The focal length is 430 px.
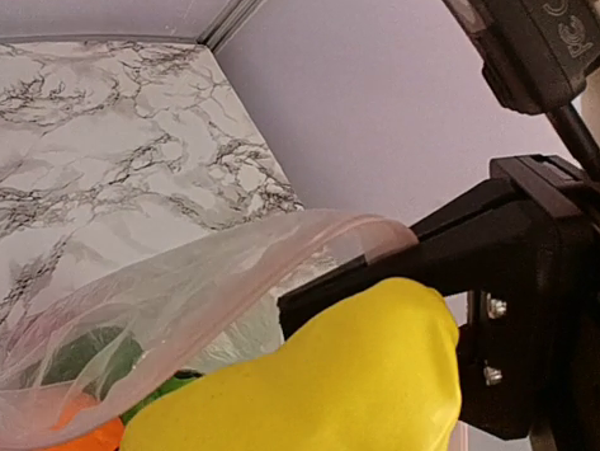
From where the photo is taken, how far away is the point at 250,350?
1.509 feet

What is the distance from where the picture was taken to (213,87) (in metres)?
0.644

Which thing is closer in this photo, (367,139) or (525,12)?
(525,12)

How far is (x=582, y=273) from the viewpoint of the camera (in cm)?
8.0

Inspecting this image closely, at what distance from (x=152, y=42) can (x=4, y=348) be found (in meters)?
0.493

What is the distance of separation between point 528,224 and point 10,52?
549 millimetres

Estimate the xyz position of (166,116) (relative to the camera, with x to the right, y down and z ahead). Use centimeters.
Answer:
(-17.6, -14.7, 54.2)

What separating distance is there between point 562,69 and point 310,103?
601 mm

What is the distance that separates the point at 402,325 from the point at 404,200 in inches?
21.57

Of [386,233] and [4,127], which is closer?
[386,233]

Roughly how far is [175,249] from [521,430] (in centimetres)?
39.1

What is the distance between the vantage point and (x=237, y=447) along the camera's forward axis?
0.064 metres

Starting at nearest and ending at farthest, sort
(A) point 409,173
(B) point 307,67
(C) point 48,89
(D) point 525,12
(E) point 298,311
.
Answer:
1. (D) point 525,12
2. (E) point 298,311
3. (C) point 48,89
4. (A) point 409,173
5. (B) point 307,67

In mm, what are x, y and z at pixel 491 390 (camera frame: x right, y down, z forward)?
(51, 42, 99)

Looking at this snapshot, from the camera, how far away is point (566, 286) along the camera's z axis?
0.081 meters

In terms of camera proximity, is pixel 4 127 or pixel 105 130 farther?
pixel 105 130

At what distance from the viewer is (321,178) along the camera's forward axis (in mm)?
672

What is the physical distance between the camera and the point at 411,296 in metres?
0.082

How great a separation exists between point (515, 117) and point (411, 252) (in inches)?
18.80

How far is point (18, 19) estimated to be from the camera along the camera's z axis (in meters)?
0.413

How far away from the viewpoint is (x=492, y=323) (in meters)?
0.094

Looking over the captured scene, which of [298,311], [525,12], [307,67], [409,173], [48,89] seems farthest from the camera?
[307,67]

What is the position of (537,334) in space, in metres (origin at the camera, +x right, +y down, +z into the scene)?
(0.055, 0.024, 0.086)
